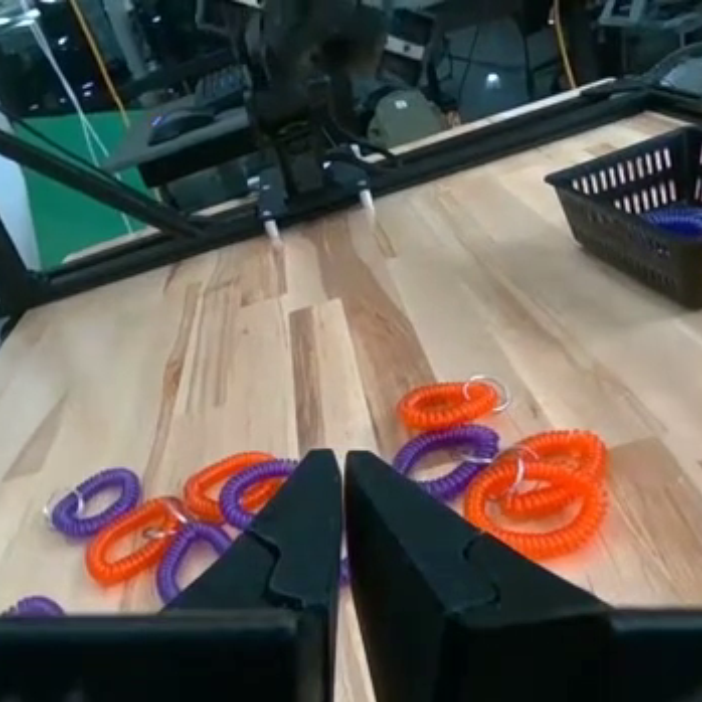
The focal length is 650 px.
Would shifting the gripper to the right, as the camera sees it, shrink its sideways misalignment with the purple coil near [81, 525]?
No
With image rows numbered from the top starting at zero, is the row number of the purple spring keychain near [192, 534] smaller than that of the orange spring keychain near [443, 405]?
No
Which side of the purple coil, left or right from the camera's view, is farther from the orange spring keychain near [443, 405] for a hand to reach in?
Left
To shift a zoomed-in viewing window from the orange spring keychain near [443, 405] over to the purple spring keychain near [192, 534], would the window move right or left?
Left
